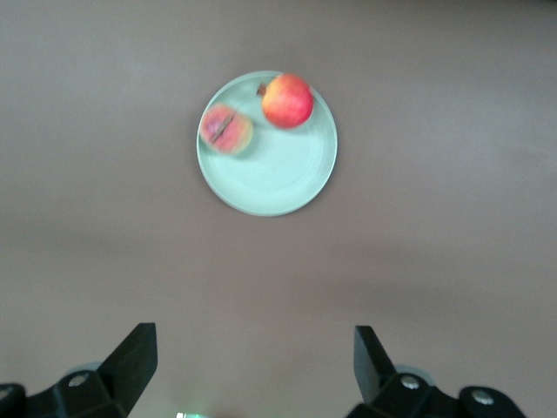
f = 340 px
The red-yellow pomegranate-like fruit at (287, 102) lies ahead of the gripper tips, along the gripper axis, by 34.9 cm.
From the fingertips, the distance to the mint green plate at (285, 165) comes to 42.8 cm.
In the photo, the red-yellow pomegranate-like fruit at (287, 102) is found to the right of the gripper.
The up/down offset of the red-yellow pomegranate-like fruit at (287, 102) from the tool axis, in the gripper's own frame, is 17.8 cm up.
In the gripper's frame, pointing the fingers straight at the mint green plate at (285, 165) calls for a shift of 2.2 cm right and 8.7 cm up.
